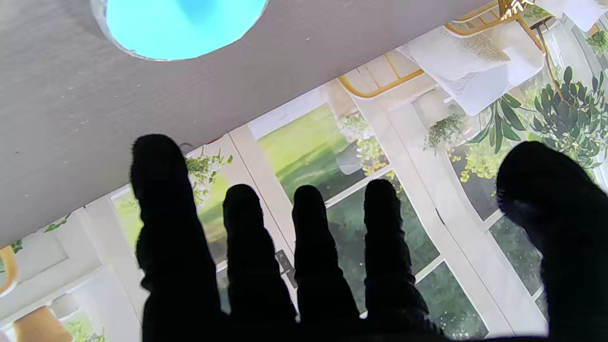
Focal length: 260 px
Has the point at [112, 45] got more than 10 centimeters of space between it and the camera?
yes
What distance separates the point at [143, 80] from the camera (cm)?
~20.2 centimeters
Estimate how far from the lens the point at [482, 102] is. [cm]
~57.0 centimeters
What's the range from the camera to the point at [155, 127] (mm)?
~306 millimeters
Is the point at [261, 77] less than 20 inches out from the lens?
yes
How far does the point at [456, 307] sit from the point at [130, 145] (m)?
~0.614 meters
